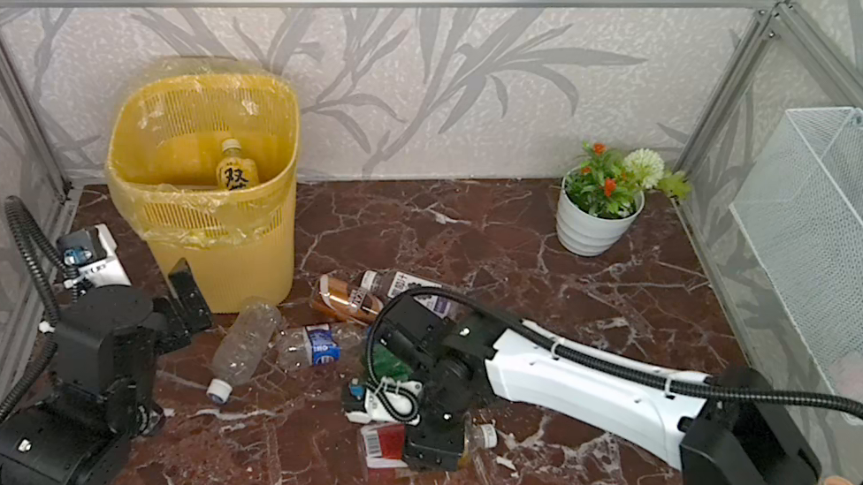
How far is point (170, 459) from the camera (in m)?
0.90
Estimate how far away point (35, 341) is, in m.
1.02
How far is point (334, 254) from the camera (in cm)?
112.3
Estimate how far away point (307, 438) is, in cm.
91.8
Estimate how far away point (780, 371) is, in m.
1.01
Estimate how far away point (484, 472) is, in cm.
88.7
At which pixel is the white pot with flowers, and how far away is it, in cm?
(599, 199), 105.2 cm
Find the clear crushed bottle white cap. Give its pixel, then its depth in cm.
(246, 346), 95.1 cm
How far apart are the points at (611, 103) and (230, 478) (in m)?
0.88
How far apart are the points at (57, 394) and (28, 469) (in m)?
0.06
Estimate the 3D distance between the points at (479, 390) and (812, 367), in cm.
45.2
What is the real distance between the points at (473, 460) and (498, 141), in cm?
59.2
